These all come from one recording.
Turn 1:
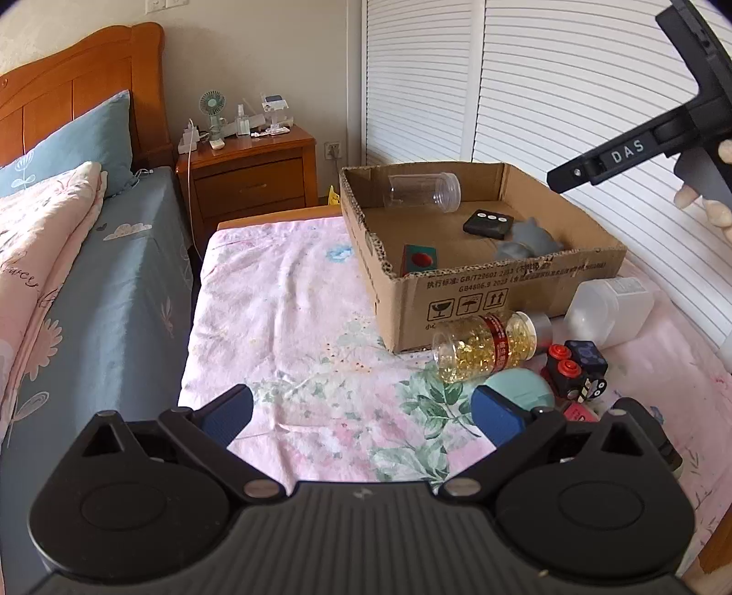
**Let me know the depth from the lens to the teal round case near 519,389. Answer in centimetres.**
Estimated at 21.5 cm.

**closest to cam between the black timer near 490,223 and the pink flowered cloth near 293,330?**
The pink flowered cloth is closest.

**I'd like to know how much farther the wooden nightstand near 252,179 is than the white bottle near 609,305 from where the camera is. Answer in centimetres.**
The wooden nightstand near 252,179 is farther by 80.2 cm.

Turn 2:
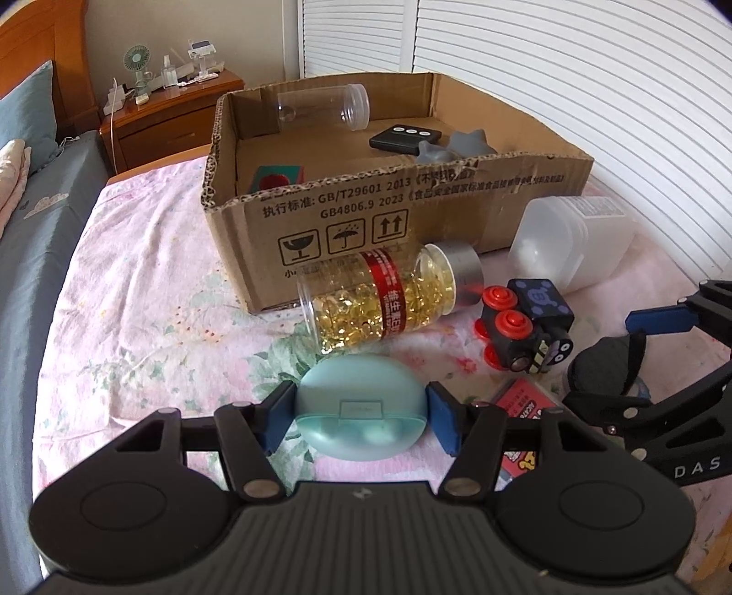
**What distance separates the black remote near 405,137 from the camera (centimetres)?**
29.1 cm from the camera.

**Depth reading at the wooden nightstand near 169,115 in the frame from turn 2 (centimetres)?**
It's roughly 77.0 cm from the lens.

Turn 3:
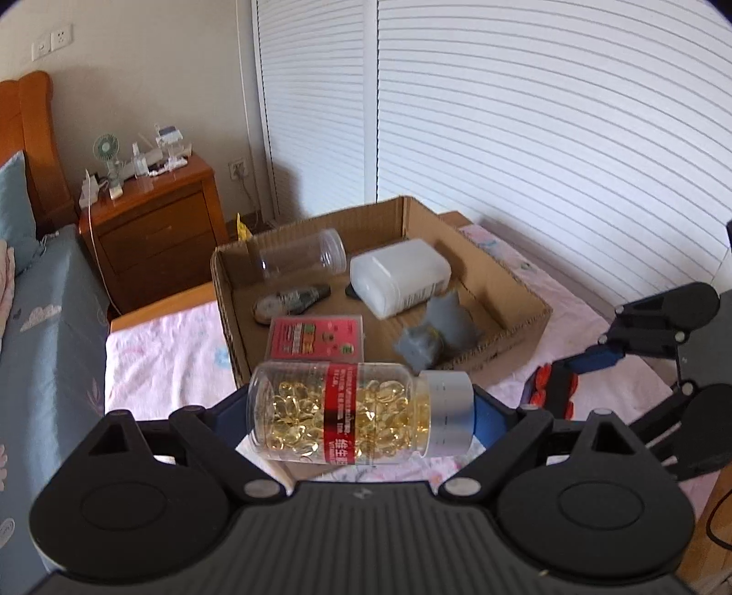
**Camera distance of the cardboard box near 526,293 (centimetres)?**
About 27.7 cm from the camera.

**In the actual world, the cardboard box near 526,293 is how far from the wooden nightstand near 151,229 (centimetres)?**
They're about 103.7 cm apart.

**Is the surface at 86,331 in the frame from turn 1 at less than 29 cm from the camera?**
nope

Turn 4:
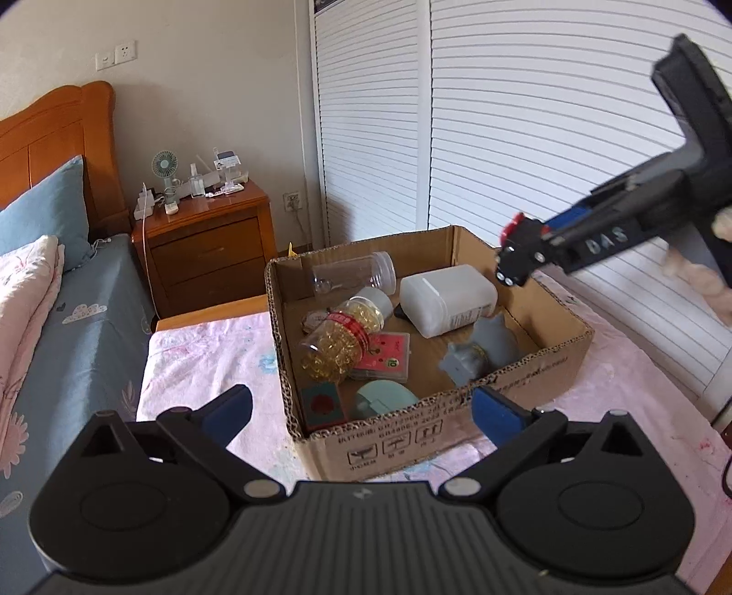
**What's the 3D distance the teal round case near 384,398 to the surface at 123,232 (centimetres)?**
Looks like 114.9 cm.

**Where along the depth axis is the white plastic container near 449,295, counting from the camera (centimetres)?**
Looks like 31.3 cm.

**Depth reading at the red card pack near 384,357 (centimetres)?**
30.2 cm.

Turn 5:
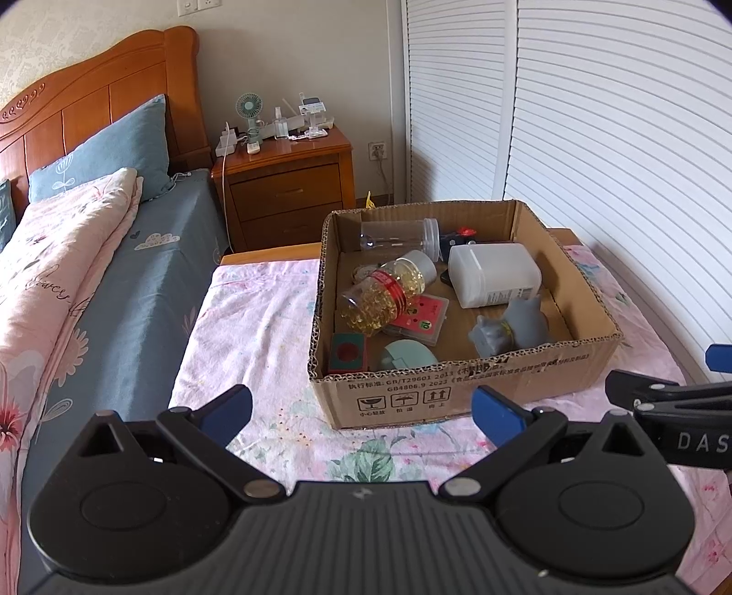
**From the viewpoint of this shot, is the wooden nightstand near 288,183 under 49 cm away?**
nope

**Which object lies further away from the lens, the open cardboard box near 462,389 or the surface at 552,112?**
The surface at 552,112, I'd say.

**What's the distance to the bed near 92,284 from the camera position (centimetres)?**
It's 59.2 cm away.

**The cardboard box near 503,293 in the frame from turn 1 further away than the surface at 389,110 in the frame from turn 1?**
nope

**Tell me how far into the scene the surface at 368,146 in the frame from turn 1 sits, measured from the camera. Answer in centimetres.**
I'd estimate 142.8 cm.

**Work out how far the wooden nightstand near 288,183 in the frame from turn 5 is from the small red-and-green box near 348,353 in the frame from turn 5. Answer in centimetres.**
Straight line: 95.3 cm.

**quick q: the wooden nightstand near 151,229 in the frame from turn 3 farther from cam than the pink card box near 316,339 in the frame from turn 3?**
yep

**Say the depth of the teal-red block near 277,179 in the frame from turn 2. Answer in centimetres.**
Around 17.3 cm.

